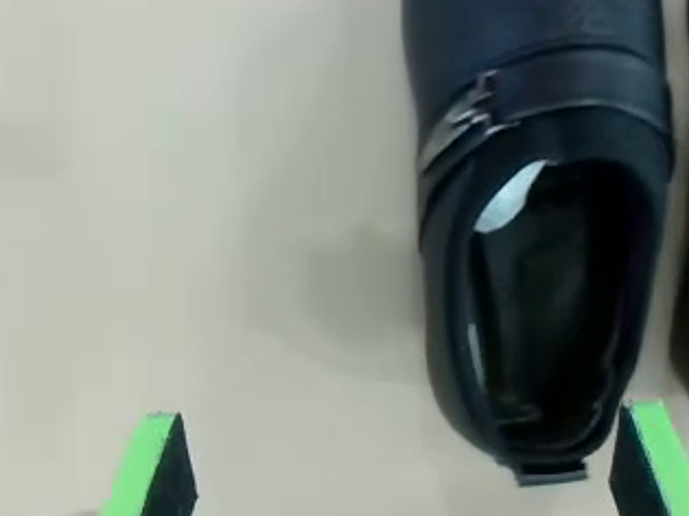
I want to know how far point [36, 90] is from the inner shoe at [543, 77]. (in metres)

0.207 metres.

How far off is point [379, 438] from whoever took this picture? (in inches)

13.5 inches.

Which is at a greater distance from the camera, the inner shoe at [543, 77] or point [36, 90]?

Point [36, 90].

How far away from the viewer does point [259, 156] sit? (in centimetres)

31.5 centimetres.

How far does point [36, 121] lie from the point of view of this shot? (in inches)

12.3 inches.

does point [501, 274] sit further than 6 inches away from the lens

Yes.

